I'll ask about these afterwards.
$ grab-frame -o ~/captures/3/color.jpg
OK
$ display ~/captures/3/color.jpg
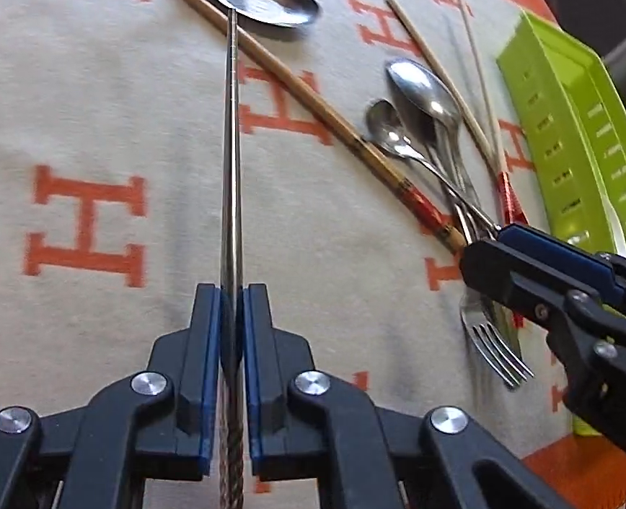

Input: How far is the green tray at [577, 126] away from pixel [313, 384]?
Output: Best guess: 247 millimeters.
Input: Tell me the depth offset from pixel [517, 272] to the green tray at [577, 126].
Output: Around 92 millimeters deeper.
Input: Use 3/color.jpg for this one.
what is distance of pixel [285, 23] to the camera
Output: Pixel [285, 23] sits about 218 millimeters away.
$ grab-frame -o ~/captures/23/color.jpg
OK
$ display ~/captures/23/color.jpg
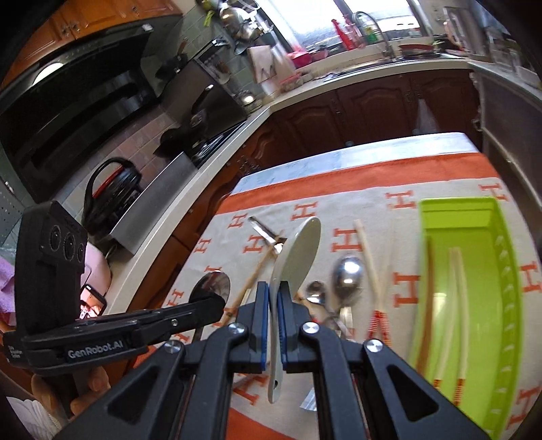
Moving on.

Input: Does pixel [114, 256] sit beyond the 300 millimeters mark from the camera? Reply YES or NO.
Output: YES
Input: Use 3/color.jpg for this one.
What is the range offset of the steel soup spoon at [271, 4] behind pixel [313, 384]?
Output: Roughly 137 millimeters.
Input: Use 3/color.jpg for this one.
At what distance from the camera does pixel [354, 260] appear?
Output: 195 millimeters, roughly.
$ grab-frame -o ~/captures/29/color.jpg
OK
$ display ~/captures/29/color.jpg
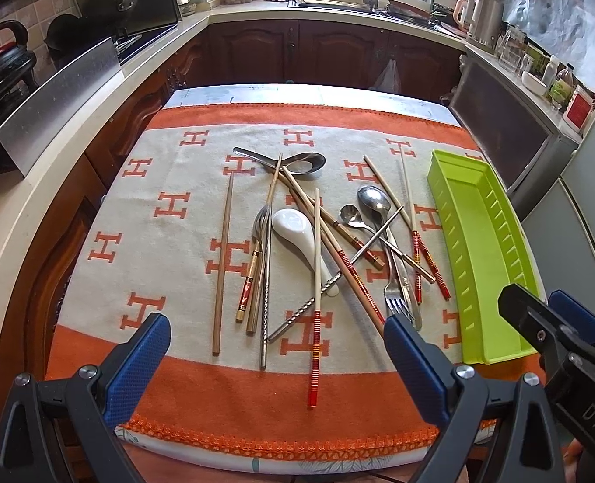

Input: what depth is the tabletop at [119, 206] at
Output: About 320 millimeters.
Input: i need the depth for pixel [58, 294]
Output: It's 282 millimeters away.
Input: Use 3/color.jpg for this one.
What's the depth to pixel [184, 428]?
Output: I'd say 75 millimeters.
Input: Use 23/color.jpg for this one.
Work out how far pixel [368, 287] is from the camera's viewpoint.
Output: The depth is 221 millimeters.
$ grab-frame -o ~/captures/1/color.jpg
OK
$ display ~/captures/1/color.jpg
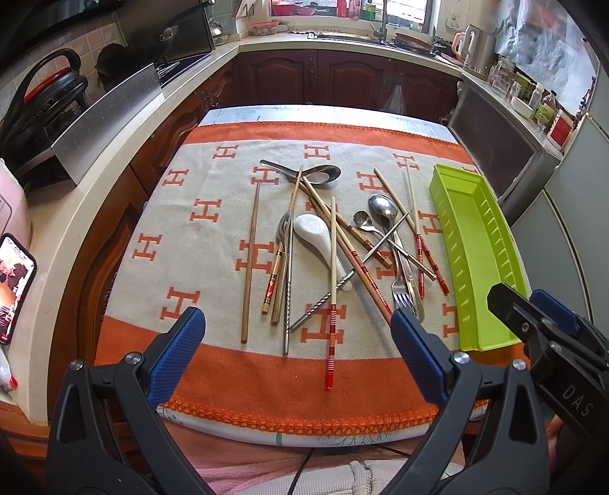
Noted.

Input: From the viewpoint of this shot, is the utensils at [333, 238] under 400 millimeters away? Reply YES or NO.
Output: YES
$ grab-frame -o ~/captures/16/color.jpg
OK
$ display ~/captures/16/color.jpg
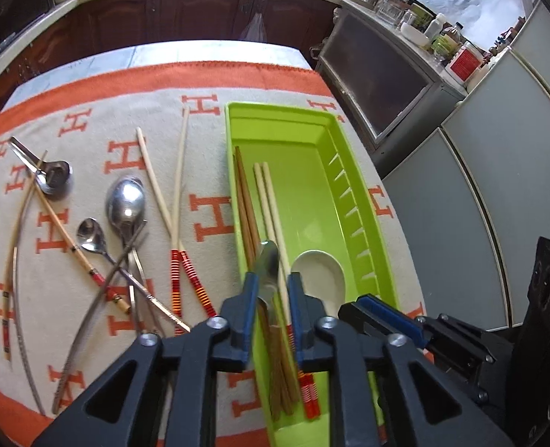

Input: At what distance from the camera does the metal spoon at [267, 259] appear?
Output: About 154 millimeters.
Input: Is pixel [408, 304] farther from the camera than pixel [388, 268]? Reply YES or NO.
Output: YES
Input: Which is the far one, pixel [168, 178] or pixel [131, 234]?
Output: Pixel [168, 178].
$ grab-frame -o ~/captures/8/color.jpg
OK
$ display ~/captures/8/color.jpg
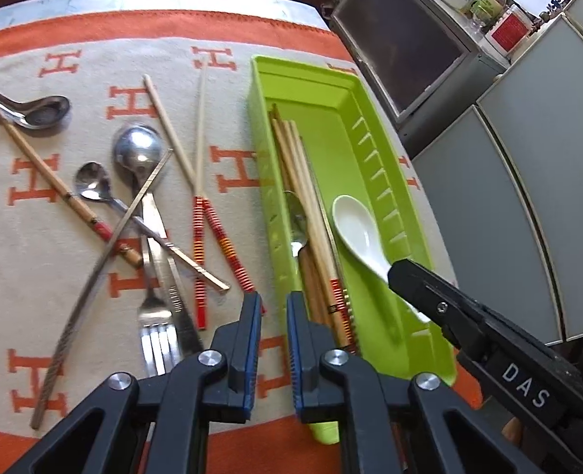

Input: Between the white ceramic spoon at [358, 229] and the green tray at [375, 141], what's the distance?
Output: That's roughly 86 millimeters.
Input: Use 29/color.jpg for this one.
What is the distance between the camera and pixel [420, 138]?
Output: Estimated at 436 millimeters.
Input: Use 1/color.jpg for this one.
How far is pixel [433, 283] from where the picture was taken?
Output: Close to 266 millimeters.
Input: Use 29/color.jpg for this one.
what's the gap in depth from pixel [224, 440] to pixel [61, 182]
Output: Something like 78 millimeters.
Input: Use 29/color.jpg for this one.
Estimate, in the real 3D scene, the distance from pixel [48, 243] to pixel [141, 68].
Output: I'd say 401 millimeters.
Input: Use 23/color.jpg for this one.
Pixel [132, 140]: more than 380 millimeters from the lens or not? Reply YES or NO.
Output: YES
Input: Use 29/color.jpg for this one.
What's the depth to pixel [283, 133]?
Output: It's about 413 millimeters away.
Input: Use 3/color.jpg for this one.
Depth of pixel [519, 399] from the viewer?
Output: 213 millimeters from the camera.
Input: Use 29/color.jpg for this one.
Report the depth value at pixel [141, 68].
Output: Roughly 408 millimeters.
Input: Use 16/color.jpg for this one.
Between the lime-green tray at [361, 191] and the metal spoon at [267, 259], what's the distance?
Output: I get 105 millimeters.
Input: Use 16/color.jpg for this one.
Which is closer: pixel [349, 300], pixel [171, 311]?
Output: Pixel [171, 311] is closer.
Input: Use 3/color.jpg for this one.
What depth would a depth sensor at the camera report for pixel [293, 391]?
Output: 85 millimeters from the camera.
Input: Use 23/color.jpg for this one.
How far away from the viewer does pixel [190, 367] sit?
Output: About 63 millimeters from the camera.
